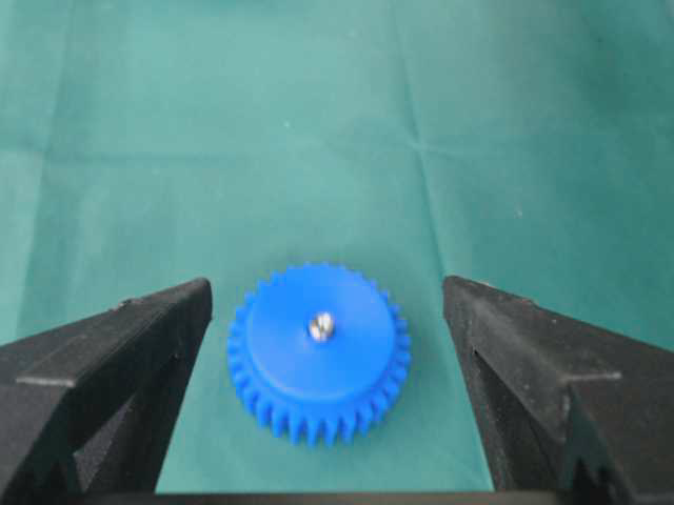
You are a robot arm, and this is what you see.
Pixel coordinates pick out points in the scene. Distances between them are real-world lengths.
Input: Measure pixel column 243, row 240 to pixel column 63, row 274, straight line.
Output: 105mm
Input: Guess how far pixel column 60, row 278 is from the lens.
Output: 393mm
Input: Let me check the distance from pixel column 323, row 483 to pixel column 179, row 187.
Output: 205mm
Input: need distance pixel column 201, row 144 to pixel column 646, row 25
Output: 348mm
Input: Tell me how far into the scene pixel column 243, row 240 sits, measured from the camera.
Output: 411mm
